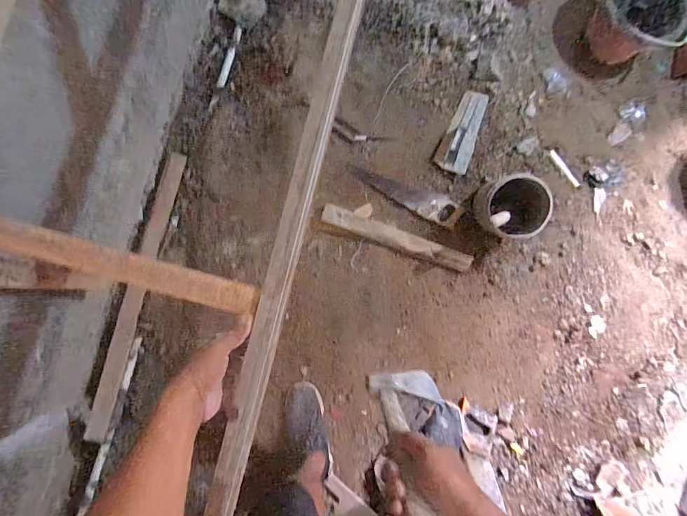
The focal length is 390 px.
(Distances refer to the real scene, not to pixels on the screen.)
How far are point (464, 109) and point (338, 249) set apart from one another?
2.092ft

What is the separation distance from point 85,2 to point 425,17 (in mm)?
1009

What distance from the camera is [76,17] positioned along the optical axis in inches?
32.38

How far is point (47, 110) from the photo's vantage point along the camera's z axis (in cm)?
80.3

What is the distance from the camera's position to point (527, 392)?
3.951 ft

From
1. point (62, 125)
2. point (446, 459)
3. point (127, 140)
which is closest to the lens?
point (446, 459)

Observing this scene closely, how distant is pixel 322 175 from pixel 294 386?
2.130 feet

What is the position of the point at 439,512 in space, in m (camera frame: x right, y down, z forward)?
(0.100, 0.265, 0.408)

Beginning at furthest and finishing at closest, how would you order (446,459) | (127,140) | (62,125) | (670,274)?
(670,274) > (127,140) > (62,125) > (446,459)

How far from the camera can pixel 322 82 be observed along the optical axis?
1.941ft

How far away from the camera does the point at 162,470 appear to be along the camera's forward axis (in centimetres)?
38.1

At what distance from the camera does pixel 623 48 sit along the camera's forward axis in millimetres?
1353

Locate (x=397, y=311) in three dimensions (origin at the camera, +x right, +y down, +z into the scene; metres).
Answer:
(0.170, 0.168, 1.229)

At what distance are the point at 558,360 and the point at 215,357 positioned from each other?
1113 mm

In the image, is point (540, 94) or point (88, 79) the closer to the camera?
point (88, 79)

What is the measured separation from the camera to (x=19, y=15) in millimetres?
685

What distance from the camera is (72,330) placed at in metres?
1.079

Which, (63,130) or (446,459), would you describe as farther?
(63,130)

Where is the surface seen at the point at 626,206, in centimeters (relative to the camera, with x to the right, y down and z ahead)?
(92.3, -16.8, 128.0)

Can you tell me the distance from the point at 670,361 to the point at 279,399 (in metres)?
1.192

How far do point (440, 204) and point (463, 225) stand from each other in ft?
0.327

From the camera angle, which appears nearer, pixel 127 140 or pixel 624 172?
pixel 127 140

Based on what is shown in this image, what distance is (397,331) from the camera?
121.6 centimetres
